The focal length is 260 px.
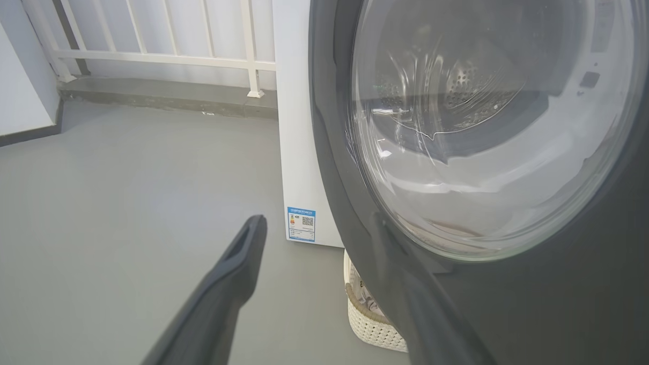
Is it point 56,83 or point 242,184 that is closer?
point 242,184

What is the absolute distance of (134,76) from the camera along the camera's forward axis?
1.380 metres

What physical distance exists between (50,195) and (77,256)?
0.321 metres

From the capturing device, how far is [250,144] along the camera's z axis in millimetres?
1086

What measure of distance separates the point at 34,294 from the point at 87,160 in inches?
22.35

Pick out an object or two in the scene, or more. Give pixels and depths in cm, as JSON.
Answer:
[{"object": "blue label sticker", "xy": [302, 223], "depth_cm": 61.8}, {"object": "white railing", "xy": [159, 57], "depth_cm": 122.9}]

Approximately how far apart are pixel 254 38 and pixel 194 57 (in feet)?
1.067

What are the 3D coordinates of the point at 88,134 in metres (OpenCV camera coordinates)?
(-0.997, -0.202, 1.086)

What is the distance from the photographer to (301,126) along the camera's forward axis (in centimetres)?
47.2

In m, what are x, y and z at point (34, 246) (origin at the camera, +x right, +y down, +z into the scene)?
(-0.718, 0.158, 0.625)

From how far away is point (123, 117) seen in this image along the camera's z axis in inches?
48.68

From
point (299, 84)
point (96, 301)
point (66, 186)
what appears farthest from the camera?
point (66, 186)

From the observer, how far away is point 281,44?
0.400 meters

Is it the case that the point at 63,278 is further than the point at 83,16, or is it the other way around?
the point at 83,16

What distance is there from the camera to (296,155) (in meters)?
0.509

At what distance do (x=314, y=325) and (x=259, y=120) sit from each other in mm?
984

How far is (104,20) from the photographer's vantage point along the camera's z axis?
3.757 feet

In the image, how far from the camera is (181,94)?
1.285m
